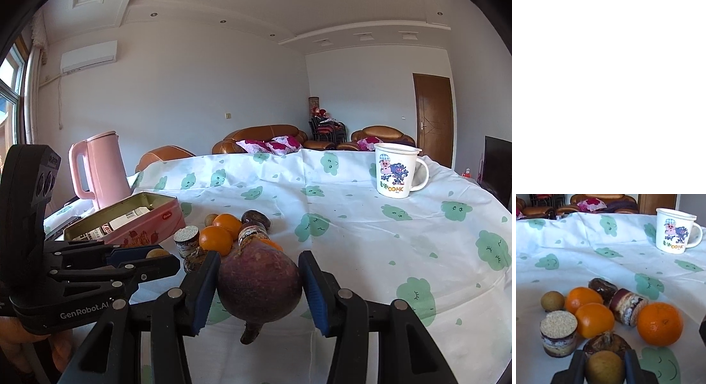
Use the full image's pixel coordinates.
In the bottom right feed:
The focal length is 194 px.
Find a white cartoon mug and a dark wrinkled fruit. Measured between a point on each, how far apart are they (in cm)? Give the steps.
White cartoon mug: at (675, 230), depth ≈ 39.2 cm
Dark wrinkled fruit: at (606, 343), depth ≈ 15.6 cm
Offset in the image plane ≈ 25.6 cm
Depth offset = 39.2 − 15.6 = 23.6 cm
Straight-line distance = √(offset in the image plane² + depth offset²) = √(25.6² + 23.6²) = 34.8 cm
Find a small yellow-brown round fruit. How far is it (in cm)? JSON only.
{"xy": [605, 377], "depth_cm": 10.4}
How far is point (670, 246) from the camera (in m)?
0.422
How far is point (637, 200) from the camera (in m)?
3.835
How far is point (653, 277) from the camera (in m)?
0.303
